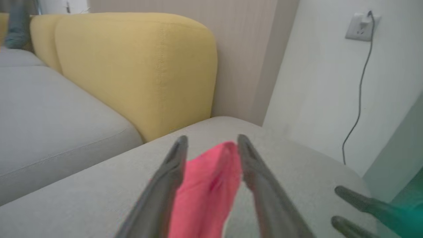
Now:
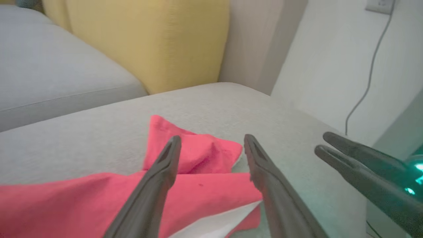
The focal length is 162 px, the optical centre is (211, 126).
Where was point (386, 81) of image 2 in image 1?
[376, 103]
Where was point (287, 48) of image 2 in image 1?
[276, 78]
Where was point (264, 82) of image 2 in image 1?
[257, 112]
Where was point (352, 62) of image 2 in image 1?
[340, 87]
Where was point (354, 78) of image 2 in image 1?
[344, 102]
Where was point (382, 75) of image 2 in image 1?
[370, 98]
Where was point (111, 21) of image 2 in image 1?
[102, 65]
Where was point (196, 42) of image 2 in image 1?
[188, 83]
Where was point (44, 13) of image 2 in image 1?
[34, 53]
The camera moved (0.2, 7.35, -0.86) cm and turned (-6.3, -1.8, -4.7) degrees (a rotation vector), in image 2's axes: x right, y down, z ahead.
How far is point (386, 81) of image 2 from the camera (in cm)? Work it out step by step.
Match in image 1: (376, 103)
Lens distortion: too large to triangulate
Depth by eye ≈ 59.5 cm
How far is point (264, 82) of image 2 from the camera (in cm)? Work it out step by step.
Match in image 1: (257, 112)
Lens distortion: small
Corrected for the turn = (257, 112) rotated by (6.3, 1.8, 4.7) degrees = (265, 98)
Shift in y = 98 - 82 = 16 px
Pixels from centre = 98 - 126 = -28 px
Depth = (focal length · move down - pixels from centre · move ahead) / shift = (162 · 7.35 - (-28) · (-0.86)) / 16 = (1190.7 - 24.08) / 16 = 1166.62 / 16 = 72.9 cm
